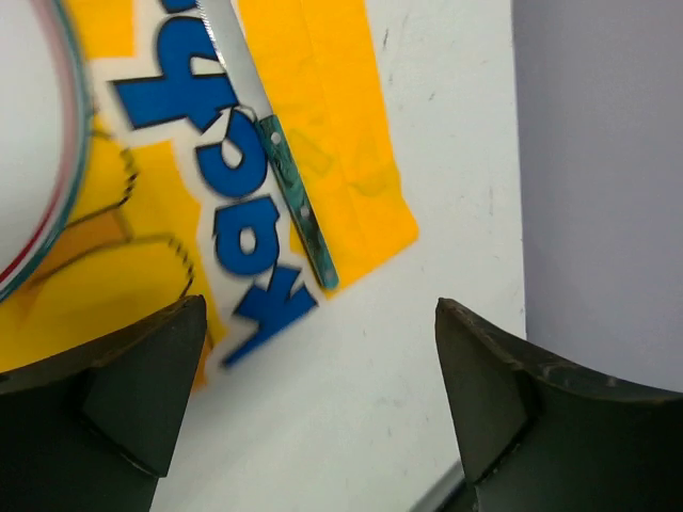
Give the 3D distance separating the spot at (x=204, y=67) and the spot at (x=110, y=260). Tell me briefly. I'd say 104 millimetres.
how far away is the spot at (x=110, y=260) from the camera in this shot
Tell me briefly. The depth is 195 millimetres.
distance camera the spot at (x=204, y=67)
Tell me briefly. Roughly 206 millimetres from the viewpoint.
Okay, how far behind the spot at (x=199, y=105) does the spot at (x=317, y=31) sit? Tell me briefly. I'd say 35 millimetres.
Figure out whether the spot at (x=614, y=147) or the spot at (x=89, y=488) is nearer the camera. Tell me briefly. Pretty sure it's the spot at (x=89, y=488).
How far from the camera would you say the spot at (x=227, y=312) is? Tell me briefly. I'd estimate 239 millimetres.
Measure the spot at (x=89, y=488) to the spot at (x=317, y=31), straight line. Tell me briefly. Approximately 242 millimetres.
